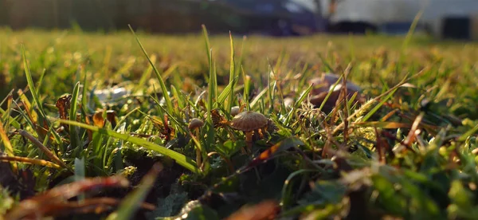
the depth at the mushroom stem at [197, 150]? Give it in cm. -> 30.3 cm
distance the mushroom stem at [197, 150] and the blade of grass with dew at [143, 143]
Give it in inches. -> 1.0 in
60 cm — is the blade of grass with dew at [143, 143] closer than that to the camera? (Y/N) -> Y
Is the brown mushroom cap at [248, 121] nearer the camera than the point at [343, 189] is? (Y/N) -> N
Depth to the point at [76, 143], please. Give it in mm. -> 345 mm
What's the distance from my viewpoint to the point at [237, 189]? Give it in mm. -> 298 mm
